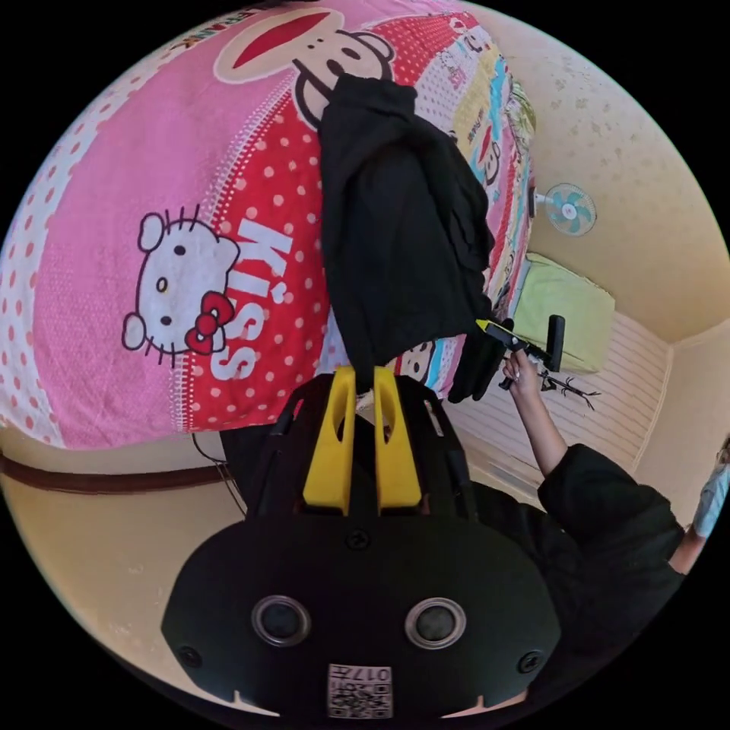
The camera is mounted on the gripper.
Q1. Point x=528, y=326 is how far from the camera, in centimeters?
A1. The distance from the camera to point x=528, y=326 is 189.7 cm.

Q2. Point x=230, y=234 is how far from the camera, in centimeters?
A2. The distance from the camera to point x=230, y=234 is 10.8 cm.

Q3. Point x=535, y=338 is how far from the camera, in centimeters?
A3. The distance from the camera to point x=535, y=338 is 186.3 cm.

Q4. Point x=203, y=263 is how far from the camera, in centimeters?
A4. The distance from the camera to point x=203, y=263 is 10.2 cm.

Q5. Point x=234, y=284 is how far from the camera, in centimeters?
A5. The distance from the camera to point x=234, y=284 is 12.5 cm.

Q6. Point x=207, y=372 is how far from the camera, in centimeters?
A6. The distance from the camera to point x=207, y=372 is 13.3 cm.

